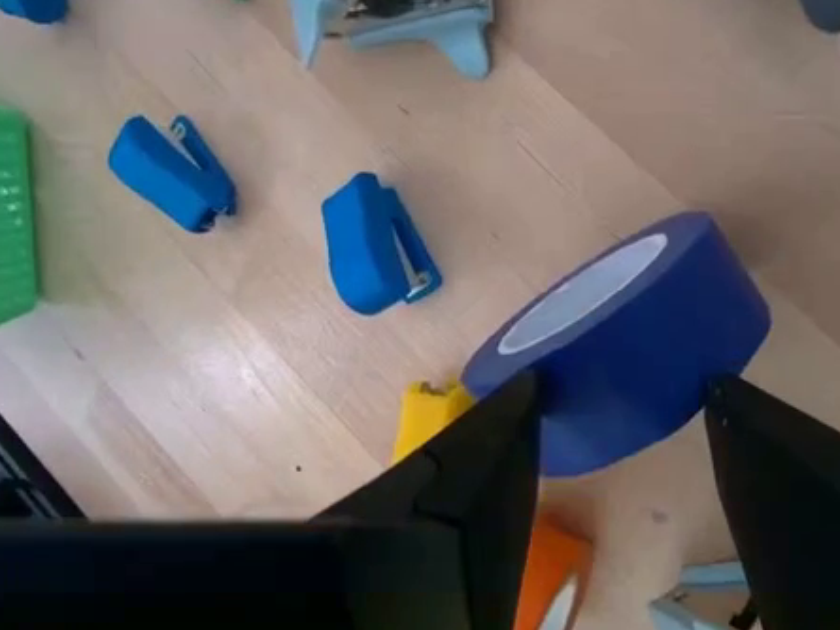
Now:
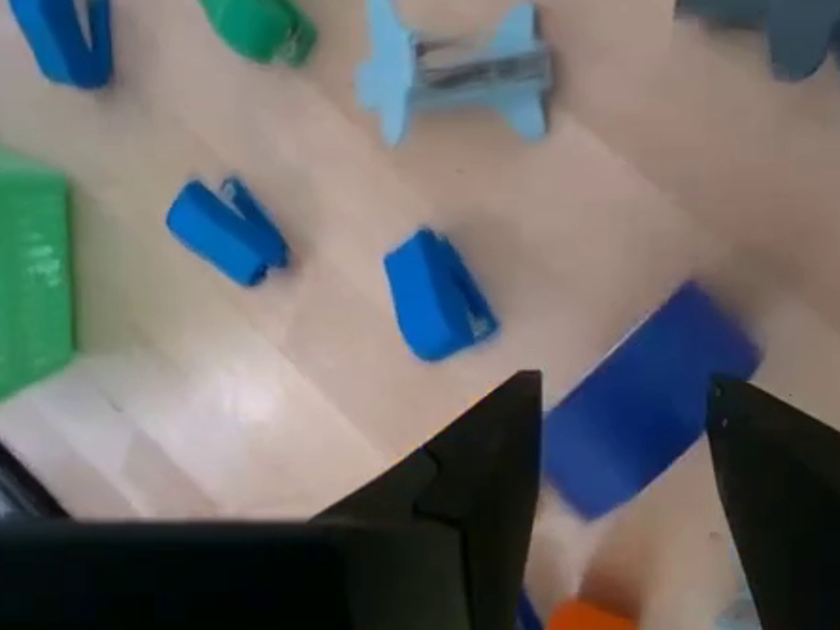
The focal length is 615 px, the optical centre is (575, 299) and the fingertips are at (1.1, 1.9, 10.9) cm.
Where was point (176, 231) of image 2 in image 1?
[117, 168]
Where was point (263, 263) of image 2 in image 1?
[209, 208]
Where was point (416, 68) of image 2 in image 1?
out of view
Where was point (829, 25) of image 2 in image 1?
out of view
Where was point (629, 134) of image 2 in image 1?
[577, 75]
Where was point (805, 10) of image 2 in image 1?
out of view
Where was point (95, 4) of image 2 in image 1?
out of view
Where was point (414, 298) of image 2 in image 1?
[349, 247]
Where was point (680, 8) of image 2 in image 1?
out of view
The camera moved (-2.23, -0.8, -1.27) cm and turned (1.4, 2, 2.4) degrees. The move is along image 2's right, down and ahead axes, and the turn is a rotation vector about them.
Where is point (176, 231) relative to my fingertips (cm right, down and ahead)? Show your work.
Match in image 1: (117, 168)
Lens distortion: small
Corrected for the turn = (117, 168) rotated by (-1.4, -2, -2.4) degrees = (80, 200)
Shift in x = 80 - 176 = -96 px
Pixels from centre = 80 - 575 = -495 px
Depth = (focal length · move right - pixels from centre · move ahead) / shift = (615 · (-2.23) - (-495) · (-1.27)) / (-96) = (-1371.45 - 628.65) / (-96) = -2000.1 / (-96) = 20.8 cm
Right of the camera ≈ -13.7 cm
Down from the camera ≈ -2.4 cm
Offset = (right, down, depth) - fingertips = (-13.7, -2.4, 20.8) - (1.1, 1.9, 10.9) = (-14.8, -4.3, 9.9) cm
Is that point where the fingertips would close? no
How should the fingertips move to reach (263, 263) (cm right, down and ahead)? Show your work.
Match in image 1: (209, 208)
Lens distortion: small
Corrected for the turn = (209, 208) rotated by (-1.4, -2, -2.4) degrees = (177, 238)
Shift in x = 177 - 263 = -86 px
Pixels from centre = 177 - 575 = -398 px
Depth = (focal length · move right - pixels from centre · move ahead) / shift = (615 · (-2.23) - (-398) · (-1.27)) / (-86) = (-1371.45 - 505.46) / (-86) = -1876.91 / (-86) = 21.8 cm
Right of the camera = (x - centre x) · depth / focal length = (263 - 575) · 21.8 / 615 = -11.1 cm
Down from the camera = (y - centre y) · depth / focal length = (263 - 299) · 21.8 / 615 = -1.3 cm
Offset = (right, down, depth) - fingertips = (-11.1, -1.3, 21.8) - (1.1, 1.9, 10.9) = (-12.2, -3.2, 10.9) cm
Is that point where the fingertips would close? no
